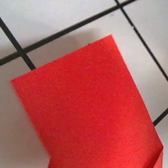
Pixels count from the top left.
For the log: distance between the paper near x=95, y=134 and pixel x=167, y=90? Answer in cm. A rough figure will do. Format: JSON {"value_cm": 10}
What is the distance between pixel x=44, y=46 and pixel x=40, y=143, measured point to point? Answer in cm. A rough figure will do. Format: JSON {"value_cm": 7}
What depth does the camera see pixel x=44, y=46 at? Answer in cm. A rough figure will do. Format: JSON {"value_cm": 19}
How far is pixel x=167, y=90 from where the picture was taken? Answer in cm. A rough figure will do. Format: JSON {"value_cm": 22}
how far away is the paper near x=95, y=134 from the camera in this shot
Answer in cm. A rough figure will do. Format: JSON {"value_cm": 16}
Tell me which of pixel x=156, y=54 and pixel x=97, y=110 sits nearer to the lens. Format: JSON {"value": "pixel x=97, y=110"}
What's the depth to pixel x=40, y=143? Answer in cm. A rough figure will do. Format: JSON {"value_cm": 17}
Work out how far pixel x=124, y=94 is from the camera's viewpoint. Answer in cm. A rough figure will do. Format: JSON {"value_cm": 18}
